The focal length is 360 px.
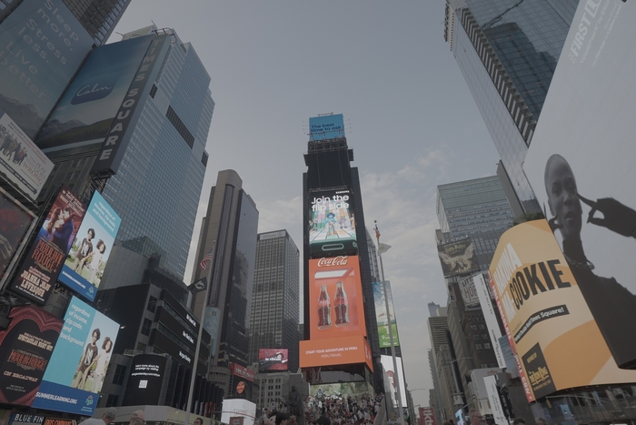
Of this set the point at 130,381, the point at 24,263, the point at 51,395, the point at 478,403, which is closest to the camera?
the point at 24,263

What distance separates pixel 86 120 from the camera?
132 ft

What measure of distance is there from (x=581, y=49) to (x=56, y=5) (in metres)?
51.3

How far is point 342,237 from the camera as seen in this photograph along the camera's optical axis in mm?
54875

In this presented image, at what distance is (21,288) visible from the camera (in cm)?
2603

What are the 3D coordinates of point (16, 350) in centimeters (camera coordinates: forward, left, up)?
(2697, 2252, -1033)

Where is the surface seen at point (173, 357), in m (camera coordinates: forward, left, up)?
(70.06, 27.98, -28.06)

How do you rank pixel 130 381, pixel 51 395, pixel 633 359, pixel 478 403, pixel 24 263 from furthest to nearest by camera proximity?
pixel 478 403
pixel 130 381
pixel 51 395
pixel 24 263
pixel 633 359

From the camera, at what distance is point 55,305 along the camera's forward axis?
38.8 m

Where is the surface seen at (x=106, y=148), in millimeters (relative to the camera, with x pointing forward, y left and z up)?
(37469, 21947, 6608)

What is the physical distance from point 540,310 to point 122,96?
154 feet

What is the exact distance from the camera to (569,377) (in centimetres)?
2611

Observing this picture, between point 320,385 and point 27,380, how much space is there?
28714mm

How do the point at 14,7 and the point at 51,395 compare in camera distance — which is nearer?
the point at 51,395

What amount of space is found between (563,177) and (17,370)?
37.6 meters

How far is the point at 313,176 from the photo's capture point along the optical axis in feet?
238

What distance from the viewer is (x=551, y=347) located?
28.0 meters

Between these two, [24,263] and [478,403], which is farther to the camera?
[478,403]

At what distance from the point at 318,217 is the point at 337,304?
15.3 metres

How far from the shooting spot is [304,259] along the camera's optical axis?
63.0 metres

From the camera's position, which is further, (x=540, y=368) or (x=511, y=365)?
(x=511, y=365)

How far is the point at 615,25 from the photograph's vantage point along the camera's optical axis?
1135 centimetres

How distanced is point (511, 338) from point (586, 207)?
95.4 feet
